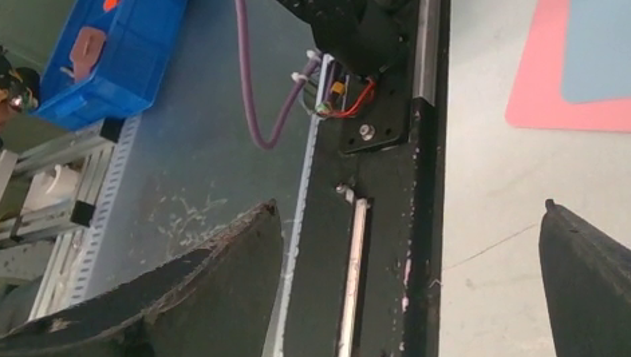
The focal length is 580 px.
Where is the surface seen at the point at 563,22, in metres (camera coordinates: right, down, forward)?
(0.190, -0.121, 0.415)

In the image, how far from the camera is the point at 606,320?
0.092 m

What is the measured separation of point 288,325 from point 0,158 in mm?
719

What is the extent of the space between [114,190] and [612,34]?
0.633 m

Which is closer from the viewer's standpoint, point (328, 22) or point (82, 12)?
point (328, 22)

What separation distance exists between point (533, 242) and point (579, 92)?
0.370 feet

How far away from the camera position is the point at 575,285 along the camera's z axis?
0.109 meters

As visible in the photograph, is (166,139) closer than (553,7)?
No

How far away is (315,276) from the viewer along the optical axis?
0.491 metres

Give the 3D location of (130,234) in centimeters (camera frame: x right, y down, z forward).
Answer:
(-21.0, 6.4, 72.3)

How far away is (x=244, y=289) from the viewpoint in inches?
4.65

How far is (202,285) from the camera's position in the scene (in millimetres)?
97

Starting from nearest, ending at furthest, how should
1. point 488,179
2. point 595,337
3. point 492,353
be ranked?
point 595,337
point 492,353
point 488,179

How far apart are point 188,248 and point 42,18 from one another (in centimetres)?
128.8

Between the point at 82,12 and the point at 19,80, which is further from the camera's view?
the point at 82,12

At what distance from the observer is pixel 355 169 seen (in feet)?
1.661

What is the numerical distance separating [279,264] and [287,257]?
0.379 m

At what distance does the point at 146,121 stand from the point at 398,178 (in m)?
0.454

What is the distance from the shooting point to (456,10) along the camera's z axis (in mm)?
502

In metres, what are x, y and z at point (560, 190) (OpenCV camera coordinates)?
(0.165, 0.009, 0.371)

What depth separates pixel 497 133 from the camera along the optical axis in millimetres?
422

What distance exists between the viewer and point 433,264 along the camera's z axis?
1.401ft

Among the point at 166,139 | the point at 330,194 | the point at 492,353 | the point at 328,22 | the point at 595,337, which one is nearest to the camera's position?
the point at 595,337
